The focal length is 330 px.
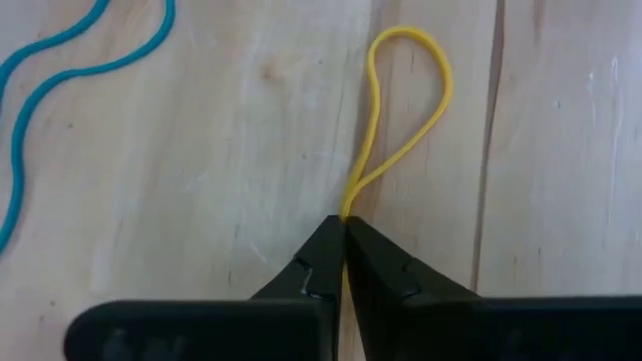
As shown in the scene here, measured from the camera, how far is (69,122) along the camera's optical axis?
0.357ft

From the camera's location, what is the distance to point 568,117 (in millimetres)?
92

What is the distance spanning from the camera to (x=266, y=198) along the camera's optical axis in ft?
0.33

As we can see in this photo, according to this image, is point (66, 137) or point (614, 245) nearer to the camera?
point (614, 245)

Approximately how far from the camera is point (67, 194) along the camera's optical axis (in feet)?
0.35

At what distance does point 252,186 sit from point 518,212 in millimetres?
77

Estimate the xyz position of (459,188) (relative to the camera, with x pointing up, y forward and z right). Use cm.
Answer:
(-0.3, 9.4, 4.1)

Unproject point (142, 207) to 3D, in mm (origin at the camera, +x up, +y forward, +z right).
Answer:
(-9, 103, -56)

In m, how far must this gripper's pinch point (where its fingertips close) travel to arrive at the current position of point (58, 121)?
0.10

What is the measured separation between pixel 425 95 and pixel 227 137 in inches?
2.44

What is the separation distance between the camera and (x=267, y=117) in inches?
4.01

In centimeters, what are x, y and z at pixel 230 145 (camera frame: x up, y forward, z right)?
(1.0, 10.2, -2.8)

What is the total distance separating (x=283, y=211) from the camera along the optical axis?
99mm

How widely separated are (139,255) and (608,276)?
13.5cm

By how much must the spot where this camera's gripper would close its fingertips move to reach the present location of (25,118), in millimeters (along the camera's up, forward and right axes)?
(39, 2, -111)

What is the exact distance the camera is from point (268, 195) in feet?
0.33

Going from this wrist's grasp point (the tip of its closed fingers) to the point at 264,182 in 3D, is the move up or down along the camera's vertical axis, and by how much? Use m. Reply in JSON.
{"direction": "up", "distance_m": 0.018}

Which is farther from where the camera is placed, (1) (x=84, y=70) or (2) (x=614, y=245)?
(1) (x=84, y=70)

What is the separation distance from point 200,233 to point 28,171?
64mm

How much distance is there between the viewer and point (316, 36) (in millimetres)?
102

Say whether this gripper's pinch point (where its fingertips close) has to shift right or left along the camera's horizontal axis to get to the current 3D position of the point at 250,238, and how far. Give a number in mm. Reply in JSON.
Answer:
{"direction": "left", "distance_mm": 31}

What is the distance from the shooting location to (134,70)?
4.24 inches

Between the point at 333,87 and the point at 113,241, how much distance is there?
3.33 inches

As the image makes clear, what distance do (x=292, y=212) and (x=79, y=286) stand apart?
0.239 ft
